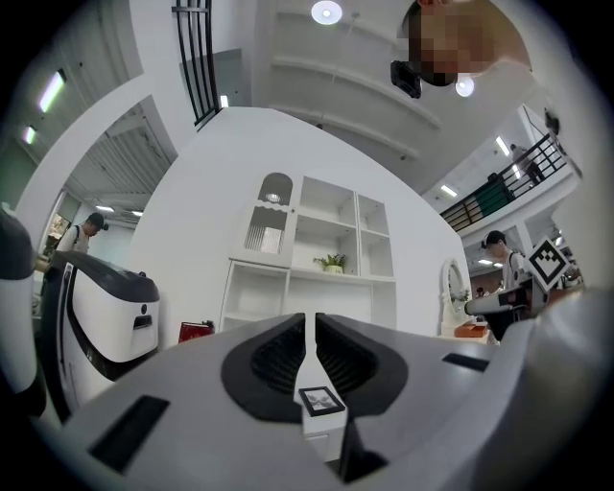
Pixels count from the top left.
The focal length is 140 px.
(1) How much distance lies between pixel (x=430, y=189) and pixel (x=407, y=141), point to point?
1. 1.89 m
2. 4.87 m
3. 3.03 m
4. 7.83 m
Solution: 1
(2) Depth check: which is nearer the camera, pixel (x=430, y=189) or pixel (x=434, y=267)?
1. pixel (x=434, y=267)
2. pixel (x=430, y=189)
Solution: 1
(3) Which is the more faraway one, pixel (x=271, y=146) or pixel (x=407, y=141)?
1. pixel (x=271, y=146)
2. pixel (x=407, y=141)
Solution: 2
(4) please estimate depth for pixel (x=362, y=214)
1. 0.52 m
2. 1.24 m
3. 1.93 m
4. 0.80 m
Solution: 2
(5) What's the camera's distance to pixel (x=361, y=208)?
1. 2.01 m
2. 1.17 m
Solution: 2
(6) I need the actual distance from pixel (x=361, y=208) to pixel (x=271, y=146), not the on-screen one.
1. 1.78 m
2. 1.18 m
Solution: 2
(7) Tell me the distance from the camera to pixel (x=322, y=293).
1. 0.24 m
2. 0.98 m
3. 0.48 m
Solution: 2
